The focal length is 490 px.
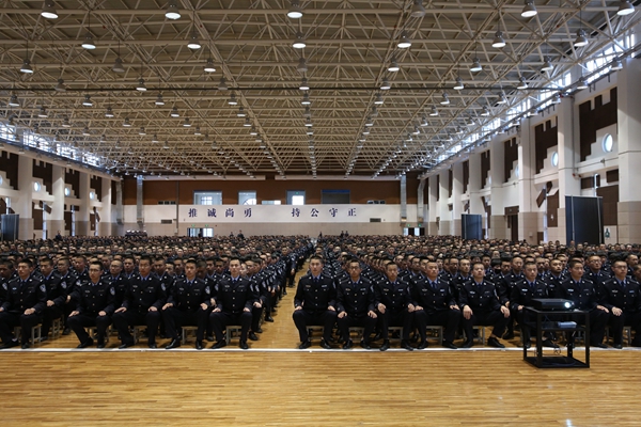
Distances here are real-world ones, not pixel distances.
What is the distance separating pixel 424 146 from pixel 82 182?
31.1m

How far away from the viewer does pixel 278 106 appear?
28750 millimetres

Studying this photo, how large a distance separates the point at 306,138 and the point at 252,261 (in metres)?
26.2

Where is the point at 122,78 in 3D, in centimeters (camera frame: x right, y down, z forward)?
(-892, -609, 2223)

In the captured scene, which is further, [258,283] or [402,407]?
[258,283]

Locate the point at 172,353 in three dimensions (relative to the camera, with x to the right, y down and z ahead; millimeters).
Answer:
(-2288, 2173, 7637)

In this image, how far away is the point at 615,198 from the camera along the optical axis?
20.5 m

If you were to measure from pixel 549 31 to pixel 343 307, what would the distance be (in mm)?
13928

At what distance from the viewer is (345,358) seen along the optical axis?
7.29m

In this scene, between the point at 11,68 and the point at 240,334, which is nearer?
the point at 240,334

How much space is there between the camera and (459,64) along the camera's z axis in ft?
66.8

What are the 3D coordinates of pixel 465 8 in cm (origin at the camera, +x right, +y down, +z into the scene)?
(432, -614, 1474)

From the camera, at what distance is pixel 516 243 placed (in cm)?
2161

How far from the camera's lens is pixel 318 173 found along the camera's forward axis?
54.2 metres

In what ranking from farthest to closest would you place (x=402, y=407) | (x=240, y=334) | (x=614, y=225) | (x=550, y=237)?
(x=550, y=237)
(x=614, y=225)
(x=240, y=334)
(x=402, y=407)

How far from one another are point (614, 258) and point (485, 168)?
83.4ft

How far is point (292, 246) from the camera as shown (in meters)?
24.1

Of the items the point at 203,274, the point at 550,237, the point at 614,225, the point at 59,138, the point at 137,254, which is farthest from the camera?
the point at 59,138

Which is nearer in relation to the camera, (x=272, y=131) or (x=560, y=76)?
(x=560, y=76)

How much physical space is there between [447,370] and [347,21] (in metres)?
14.4

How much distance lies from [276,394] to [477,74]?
843 inches

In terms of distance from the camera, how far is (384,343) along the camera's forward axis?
7.89 metres

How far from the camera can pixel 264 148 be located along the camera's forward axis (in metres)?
37.0
